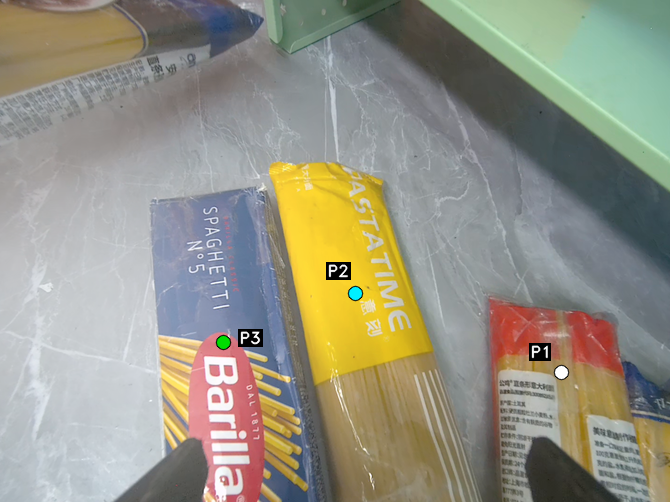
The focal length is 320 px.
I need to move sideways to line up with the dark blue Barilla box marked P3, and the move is 8 centimeters to the left.
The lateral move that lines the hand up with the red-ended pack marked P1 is 12 centimeters to the right.
